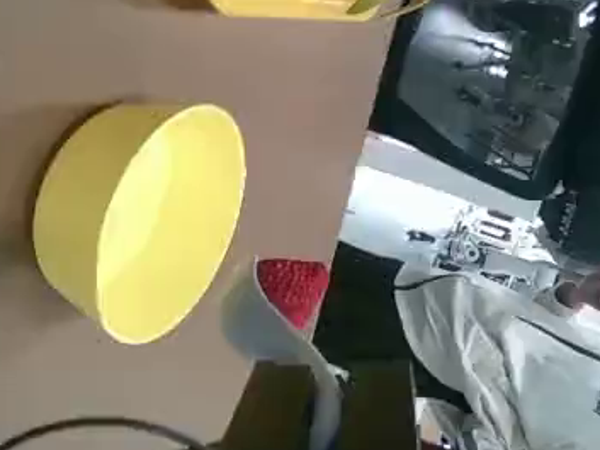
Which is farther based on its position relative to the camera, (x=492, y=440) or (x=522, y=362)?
(x=522, y=362)

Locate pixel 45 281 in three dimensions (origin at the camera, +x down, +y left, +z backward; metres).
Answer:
(0.026, 0.119, -0.327)

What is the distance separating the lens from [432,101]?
1195 mm

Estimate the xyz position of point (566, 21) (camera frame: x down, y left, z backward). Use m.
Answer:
(-0.368, -0.481, -1.122)

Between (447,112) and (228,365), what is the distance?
779mm

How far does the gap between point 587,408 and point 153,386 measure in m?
0.930

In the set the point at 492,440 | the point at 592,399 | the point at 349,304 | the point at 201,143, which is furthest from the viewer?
the point at 349,304

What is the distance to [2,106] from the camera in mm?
268

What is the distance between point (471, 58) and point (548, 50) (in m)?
0.139

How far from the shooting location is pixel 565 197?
210.8 cm

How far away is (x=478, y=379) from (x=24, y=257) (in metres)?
0.997

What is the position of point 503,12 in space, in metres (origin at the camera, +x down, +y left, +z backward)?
(-0.386, -0.370, -1.142)

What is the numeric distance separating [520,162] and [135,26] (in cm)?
99.4

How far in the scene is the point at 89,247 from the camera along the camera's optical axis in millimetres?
275

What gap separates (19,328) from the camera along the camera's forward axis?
324 mm

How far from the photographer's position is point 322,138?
23.13 inches

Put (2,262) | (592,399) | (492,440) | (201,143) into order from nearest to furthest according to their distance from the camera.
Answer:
1. (2,262)
2. (201,143)
3. (492,440)
4. (592,399)

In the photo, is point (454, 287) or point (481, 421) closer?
point (481, 421)

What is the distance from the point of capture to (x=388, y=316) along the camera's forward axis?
1.303m

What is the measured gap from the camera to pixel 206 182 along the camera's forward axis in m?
0.366

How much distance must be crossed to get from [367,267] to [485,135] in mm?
390

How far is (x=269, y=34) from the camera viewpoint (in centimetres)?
43.8

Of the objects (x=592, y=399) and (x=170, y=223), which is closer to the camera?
(x=170, y=223)
